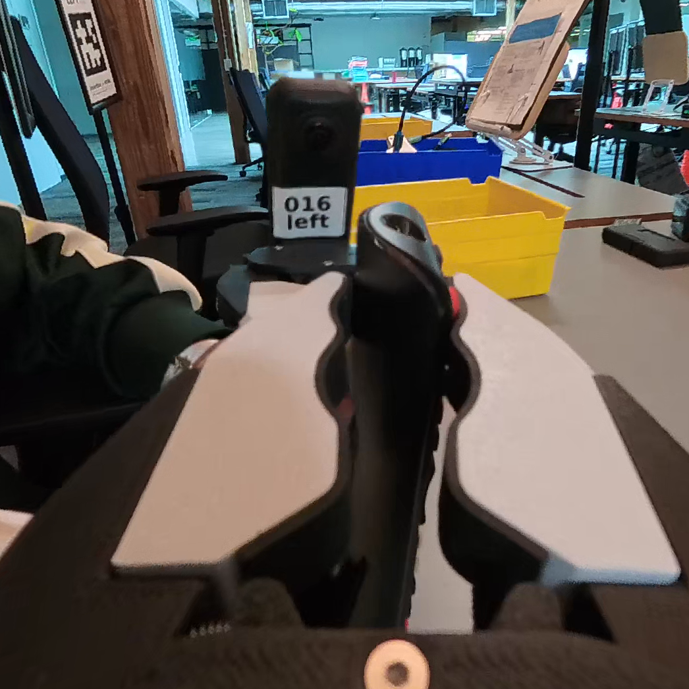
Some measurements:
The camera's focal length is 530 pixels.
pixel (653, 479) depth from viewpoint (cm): 7.3
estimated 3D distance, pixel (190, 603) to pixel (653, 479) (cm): 6.3
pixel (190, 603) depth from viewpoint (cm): 6.5
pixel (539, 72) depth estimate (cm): 115.8
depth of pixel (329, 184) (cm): 27.1
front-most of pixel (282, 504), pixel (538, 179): pixel (282, 504)
